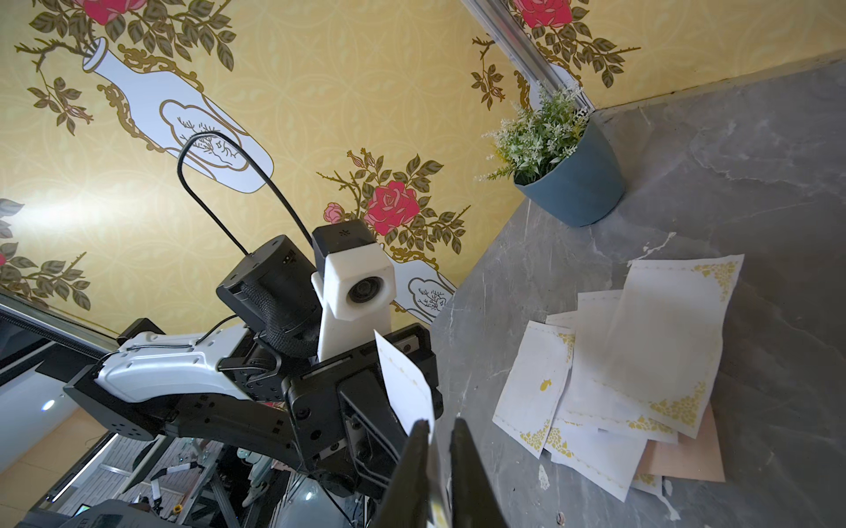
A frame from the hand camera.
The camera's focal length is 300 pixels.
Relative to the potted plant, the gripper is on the left.
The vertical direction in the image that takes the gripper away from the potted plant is down.
